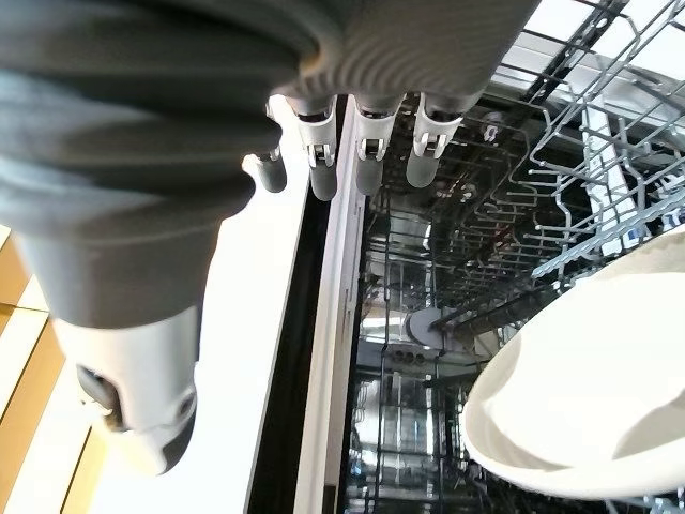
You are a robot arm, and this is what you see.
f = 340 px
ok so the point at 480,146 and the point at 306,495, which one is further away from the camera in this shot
The point at 480,146 is more distant.

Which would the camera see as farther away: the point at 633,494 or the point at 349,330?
The more distant is the point at 349,330.

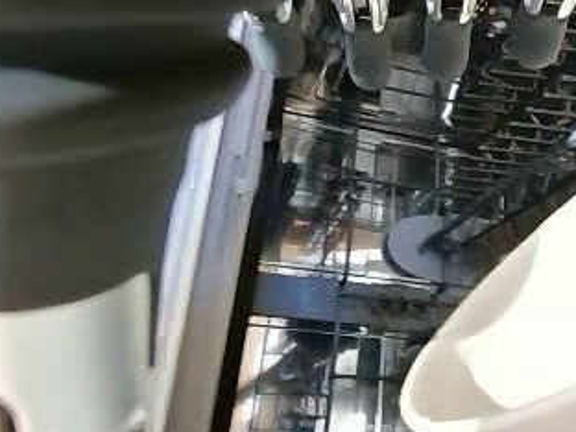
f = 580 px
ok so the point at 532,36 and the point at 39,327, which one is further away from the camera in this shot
The point at 532,36 is more distant.

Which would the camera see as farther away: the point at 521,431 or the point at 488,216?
The more distant is the point at 488,216.

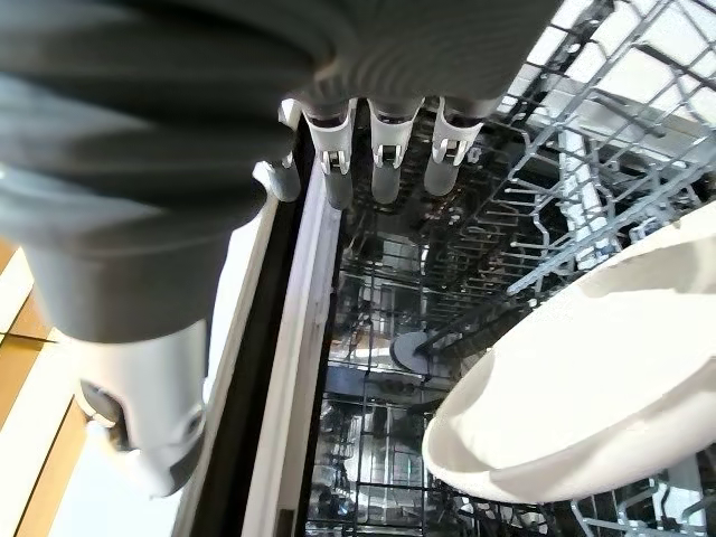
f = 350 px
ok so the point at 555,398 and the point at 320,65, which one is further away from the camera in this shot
The point at 555,398 is more distant.

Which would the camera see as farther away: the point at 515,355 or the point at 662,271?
The more distant is the point at 515,355.

